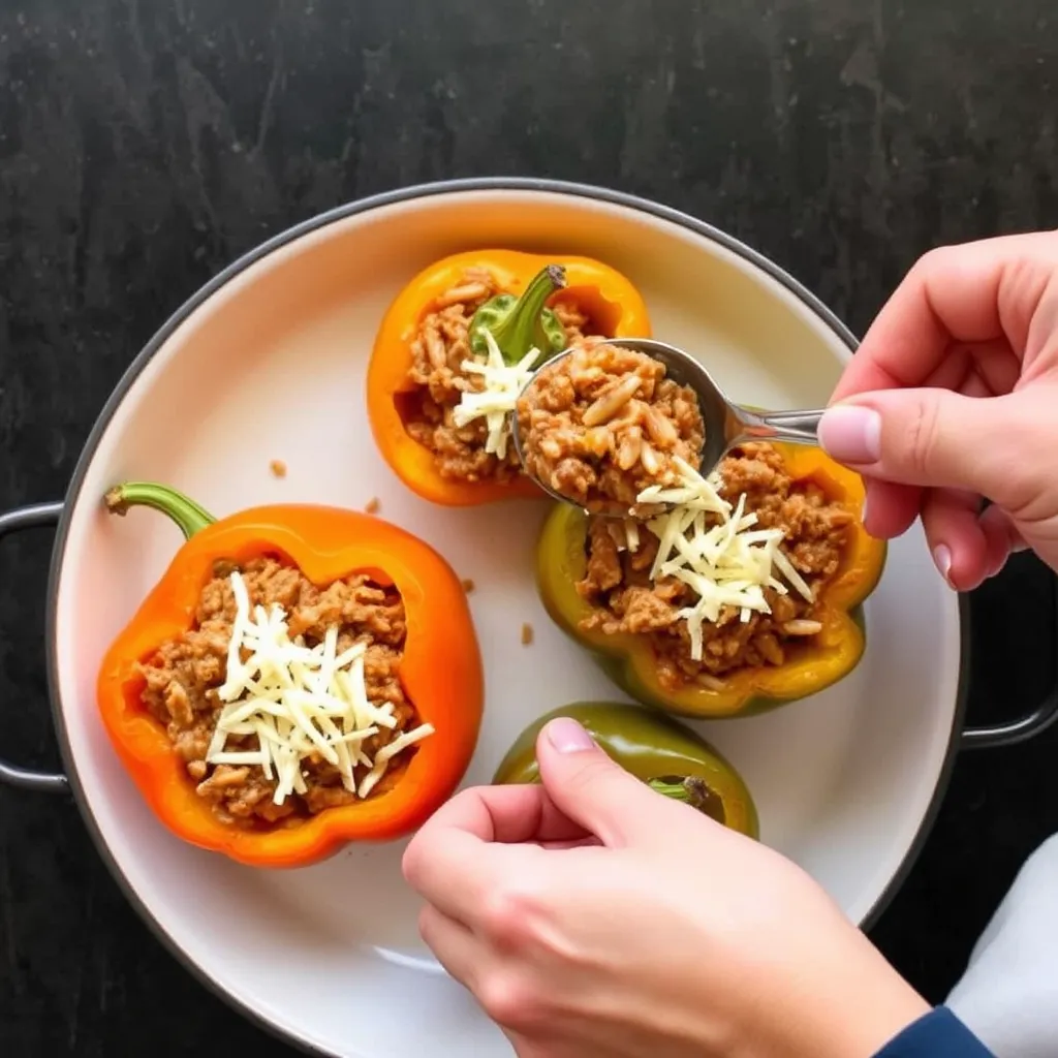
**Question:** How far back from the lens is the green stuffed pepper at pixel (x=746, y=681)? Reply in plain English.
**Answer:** The z-distance from the camera to the green stuffed pepper at pixel (x=746, y=681) is 0.448 meters.

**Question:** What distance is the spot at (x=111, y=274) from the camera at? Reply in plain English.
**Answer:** The z-distance from the camera to the spot at (x=111, y=274) is 0.493 meters.

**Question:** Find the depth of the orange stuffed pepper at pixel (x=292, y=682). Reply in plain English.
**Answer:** The distance from the camera to the orange stuffed pepper at pixel (x=292, y=682) comes out to 0.430 meters.

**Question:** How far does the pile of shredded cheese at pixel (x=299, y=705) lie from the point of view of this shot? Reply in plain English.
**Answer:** The distance between the lens and the pile of shredded cheese at pixel (x=299, y=705) is 0.427 meters.

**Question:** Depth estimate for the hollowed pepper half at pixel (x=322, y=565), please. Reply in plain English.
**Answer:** The hollowed pepper half at pixel (x=322, y=565) is at a depth of 0.447 meters.

